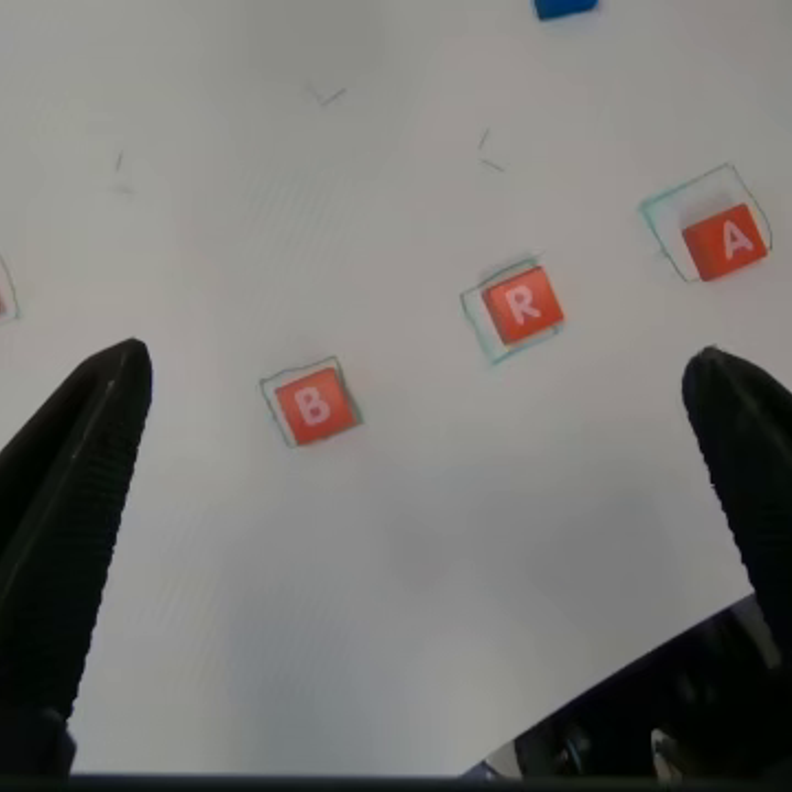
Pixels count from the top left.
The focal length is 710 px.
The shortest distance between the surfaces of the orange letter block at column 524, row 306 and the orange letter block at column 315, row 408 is 7.9 centimetres.
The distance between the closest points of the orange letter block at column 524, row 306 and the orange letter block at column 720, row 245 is 7.7 centimetres.
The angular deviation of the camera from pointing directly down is 7 degrees.
